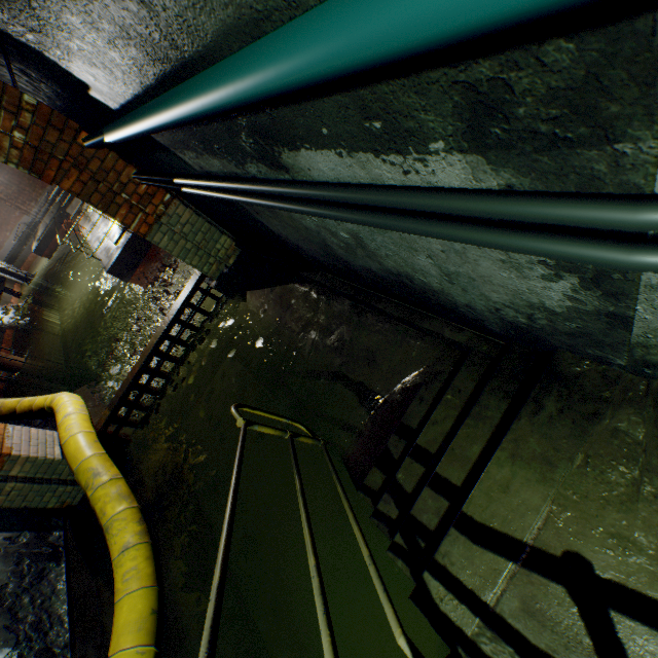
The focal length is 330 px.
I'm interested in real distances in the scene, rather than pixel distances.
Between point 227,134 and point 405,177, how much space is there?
2.98ft

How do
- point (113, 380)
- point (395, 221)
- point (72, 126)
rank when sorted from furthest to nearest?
point (113, 380) > point (72, 126) > point (395, 221)

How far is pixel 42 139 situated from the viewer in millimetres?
3211

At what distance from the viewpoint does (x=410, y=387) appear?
2.63 meters

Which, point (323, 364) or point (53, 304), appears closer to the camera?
point (323, 364)

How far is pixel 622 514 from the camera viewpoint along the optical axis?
4.17ft

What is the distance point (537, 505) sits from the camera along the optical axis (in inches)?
56.4

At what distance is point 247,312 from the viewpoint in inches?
191

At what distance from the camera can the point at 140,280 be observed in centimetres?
1130

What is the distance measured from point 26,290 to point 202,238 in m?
40.1

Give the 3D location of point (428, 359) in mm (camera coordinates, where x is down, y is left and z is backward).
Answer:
(238, -778, -2580)

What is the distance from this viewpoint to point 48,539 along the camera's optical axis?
165 inches

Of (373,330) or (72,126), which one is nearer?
(373,330)

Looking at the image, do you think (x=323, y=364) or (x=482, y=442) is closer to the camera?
(x=482, y=442)

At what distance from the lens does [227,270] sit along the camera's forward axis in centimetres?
488

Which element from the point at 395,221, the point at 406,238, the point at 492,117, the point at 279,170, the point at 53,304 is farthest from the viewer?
the point at 53,304

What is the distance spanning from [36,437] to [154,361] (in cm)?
214

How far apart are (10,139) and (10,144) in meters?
0.05

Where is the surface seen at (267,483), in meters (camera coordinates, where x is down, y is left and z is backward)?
(1.69, 0.67, -3.60)

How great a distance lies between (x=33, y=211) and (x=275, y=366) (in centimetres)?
3686

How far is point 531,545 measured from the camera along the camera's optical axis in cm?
139

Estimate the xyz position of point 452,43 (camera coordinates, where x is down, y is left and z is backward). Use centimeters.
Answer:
(-38, -17, -44)

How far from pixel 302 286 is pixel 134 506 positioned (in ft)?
11.1
